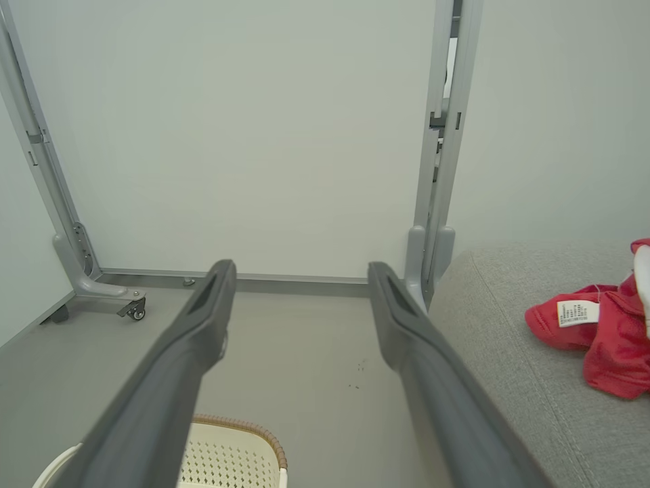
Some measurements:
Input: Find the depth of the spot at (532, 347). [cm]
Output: 34.5 centimetres
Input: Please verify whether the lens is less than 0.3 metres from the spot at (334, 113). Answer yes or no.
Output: no
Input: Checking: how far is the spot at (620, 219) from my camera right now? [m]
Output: 0.794 metres
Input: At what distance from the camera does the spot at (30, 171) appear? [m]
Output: 0.715 metres
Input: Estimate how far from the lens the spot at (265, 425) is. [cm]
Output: 61.3 centimetres
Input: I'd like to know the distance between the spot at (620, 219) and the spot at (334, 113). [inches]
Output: 27.0 inches
